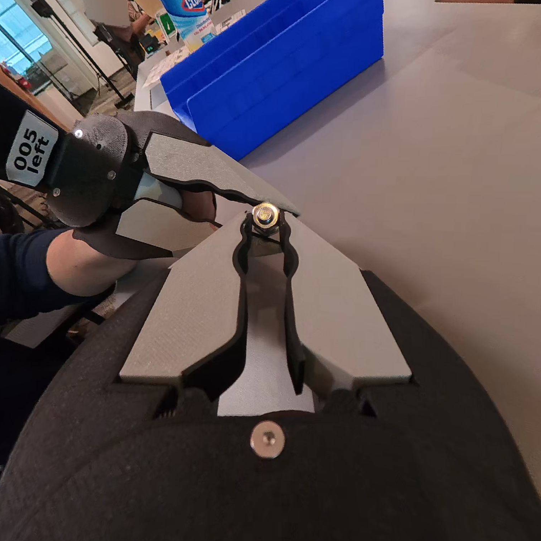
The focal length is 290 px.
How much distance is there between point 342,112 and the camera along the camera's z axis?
0.346m

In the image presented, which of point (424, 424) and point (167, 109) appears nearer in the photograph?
point (424, 424)

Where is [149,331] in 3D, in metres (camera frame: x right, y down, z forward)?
(-0.031, 0.014, 0.075)

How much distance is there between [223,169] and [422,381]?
0.135 meters

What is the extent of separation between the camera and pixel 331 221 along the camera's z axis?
0.845 ft

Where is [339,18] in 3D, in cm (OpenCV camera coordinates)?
(8.1, -30.1, 30.9)

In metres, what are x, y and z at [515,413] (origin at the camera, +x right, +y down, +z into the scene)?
(0.115, 0.065, 0.145)

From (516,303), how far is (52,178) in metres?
0.290

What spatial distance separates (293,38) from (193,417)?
38.3 centimetres

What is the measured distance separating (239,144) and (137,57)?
10.715 feet

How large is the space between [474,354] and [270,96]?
0.335 meters

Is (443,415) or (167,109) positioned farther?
(167,109)

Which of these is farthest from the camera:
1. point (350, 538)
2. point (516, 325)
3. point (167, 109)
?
point (167, 109)

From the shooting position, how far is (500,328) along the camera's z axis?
164 millimetres

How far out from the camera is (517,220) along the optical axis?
19.0cm

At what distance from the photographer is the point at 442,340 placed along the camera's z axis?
0.246 feet

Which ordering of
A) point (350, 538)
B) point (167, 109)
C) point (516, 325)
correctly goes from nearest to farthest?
point (350, 538) < point (516, 325) < point (167, 109)

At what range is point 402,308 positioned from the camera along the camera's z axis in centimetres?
8.3

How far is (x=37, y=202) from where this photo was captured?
322.6 cm

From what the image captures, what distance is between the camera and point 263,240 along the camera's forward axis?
152 mm

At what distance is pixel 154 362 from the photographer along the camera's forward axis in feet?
0.224

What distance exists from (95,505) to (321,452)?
0.115ft
